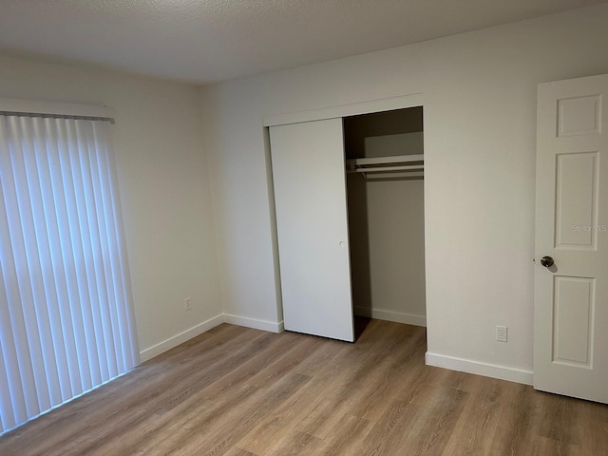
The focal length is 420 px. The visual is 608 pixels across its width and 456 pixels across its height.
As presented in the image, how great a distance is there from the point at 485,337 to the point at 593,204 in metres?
1.16

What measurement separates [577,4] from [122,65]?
305 centimetres

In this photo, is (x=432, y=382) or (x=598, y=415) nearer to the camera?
(x=598, y=415)

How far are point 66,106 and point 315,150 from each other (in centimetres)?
193

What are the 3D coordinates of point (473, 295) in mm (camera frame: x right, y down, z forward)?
(1239, 496, 3033)

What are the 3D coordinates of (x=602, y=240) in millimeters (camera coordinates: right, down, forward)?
(1783, 77, 2479)

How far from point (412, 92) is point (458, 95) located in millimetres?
330

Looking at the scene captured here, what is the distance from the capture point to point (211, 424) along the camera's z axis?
2.70 metres

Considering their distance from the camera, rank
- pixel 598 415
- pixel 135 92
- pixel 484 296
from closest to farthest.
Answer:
pixel 598 415, pixel 484 296, pixel 135 92

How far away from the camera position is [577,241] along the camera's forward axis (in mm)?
2557

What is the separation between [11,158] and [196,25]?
151cm

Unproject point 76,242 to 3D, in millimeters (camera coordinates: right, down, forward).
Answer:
(-1691, 109, 3086)

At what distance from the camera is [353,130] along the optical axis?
4156 millimetres

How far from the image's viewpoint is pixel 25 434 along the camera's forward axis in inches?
106

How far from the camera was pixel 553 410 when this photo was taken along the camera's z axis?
2576 millimetres

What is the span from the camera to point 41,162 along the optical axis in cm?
286

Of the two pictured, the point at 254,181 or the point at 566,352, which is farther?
the point at 254,181

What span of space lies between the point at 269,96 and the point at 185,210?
53.0 inches

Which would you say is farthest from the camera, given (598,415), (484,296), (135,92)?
(135,92)

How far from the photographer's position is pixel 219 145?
13.6 ft

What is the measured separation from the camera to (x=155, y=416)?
282cm

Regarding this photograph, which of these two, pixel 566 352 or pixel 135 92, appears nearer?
pixel 566 352

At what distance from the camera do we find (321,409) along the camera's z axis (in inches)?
109
